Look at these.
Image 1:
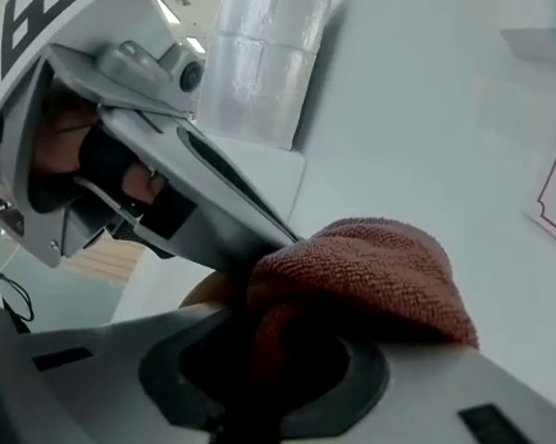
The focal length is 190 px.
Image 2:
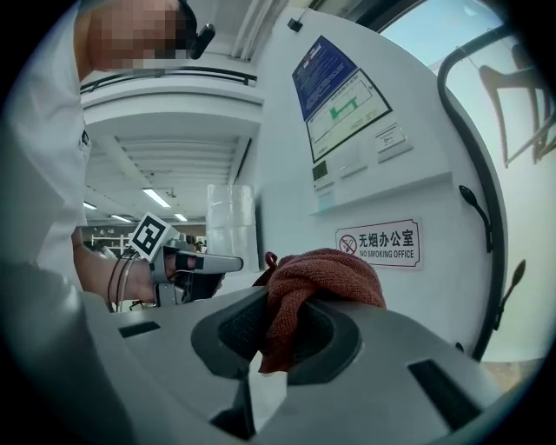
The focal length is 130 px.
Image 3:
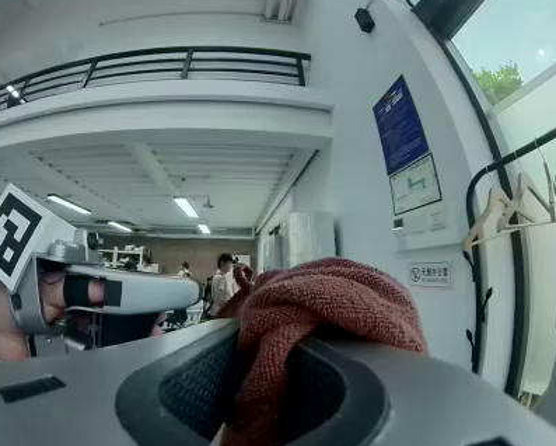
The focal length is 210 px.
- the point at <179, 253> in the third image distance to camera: 222 inches.
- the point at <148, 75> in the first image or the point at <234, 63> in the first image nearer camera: The point at <148, 75> in the first image.
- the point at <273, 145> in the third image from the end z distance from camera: 26 inches.
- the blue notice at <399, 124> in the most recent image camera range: 38 inches.
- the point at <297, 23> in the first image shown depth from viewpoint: 18 inches.
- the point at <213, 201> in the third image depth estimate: 168 inches.
